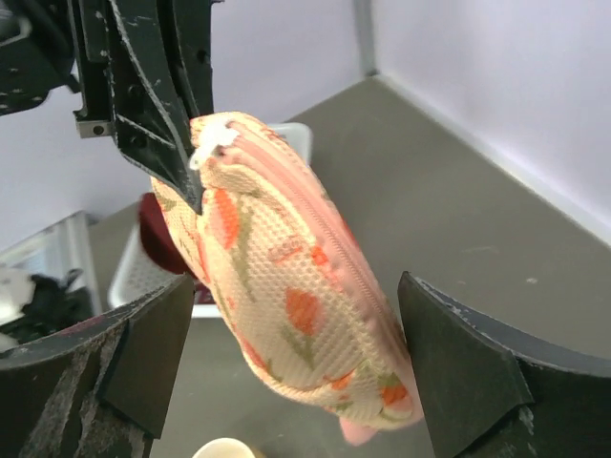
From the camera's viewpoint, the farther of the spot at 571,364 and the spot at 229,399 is the spot at 229,399.
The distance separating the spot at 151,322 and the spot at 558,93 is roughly 604 mm.
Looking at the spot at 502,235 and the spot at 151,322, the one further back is the spot at 502,235.
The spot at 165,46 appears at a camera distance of 195 mm.
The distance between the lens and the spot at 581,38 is 448 mm.
